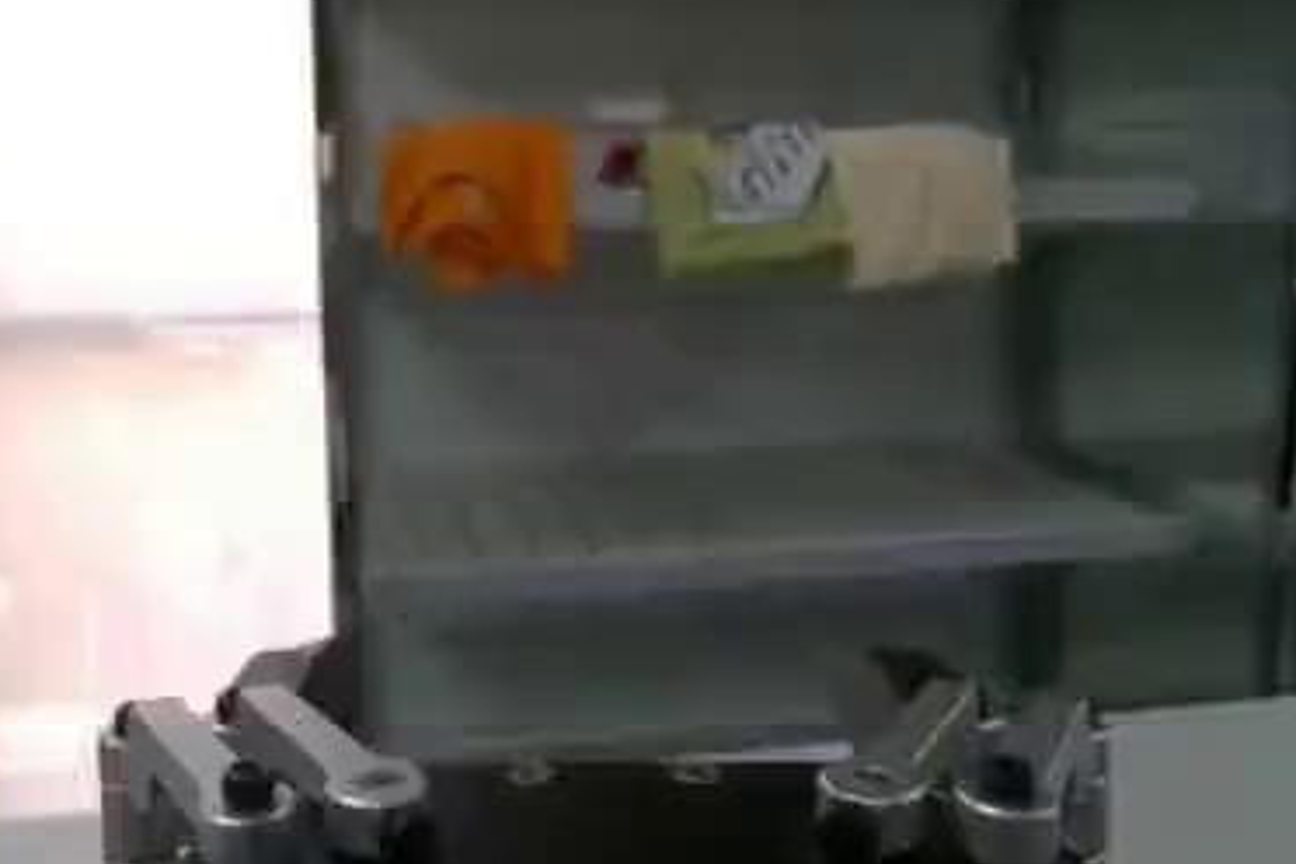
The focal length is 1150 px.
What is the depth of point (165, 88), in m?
1.583
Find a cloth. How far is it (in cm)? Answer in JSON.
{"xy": [475, 175], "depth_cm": 106.5}
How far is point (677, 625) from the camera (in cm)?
153.6
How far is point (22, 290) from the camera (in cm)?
160.5
